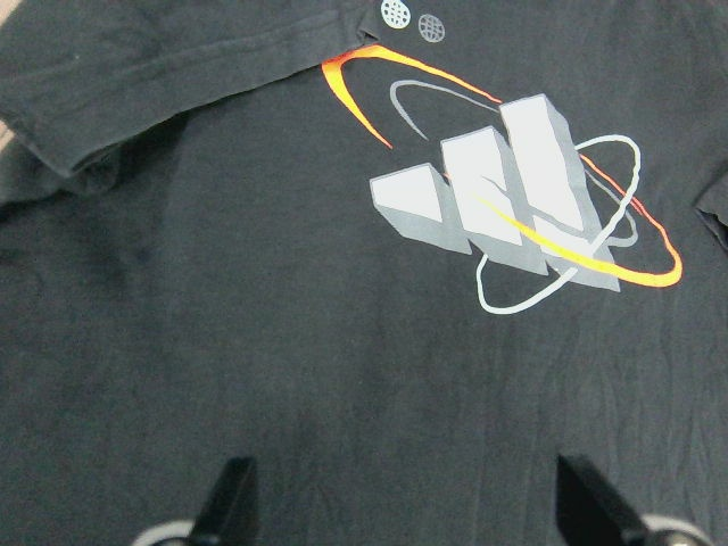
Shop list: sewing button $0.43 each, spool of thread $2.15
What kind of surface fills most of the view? Dark, slightly wrinkled fabric.
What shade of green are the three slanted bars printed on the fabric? They're white and grey, not green.
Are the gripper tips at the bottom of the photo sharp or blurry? Blurry.
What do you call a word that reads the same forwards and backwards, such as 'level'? A word that reads the same in both directions is called a palindrome.
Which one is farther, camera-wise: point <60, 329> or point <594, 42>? point <594, 42>
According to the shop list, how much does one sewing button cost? One sewing button costs $0.43.
